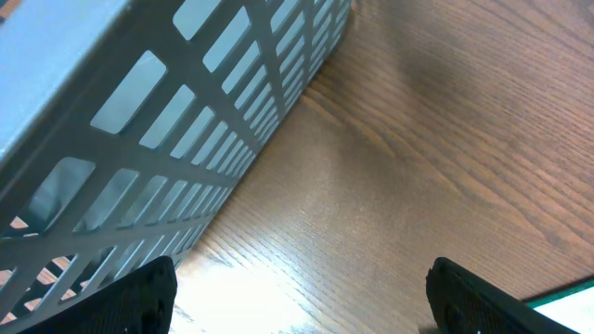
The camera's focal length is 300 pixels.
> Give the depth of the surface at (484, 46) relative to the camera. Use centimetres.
31.9
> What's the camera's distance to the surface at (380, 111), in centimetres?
31.6
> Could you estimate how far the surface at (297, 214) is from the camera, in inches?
12.0
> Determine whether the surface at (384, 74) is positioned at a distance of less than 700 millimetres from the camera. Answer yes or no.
Yes
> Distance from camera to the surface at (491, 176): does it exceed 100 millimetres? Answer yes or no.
Yes
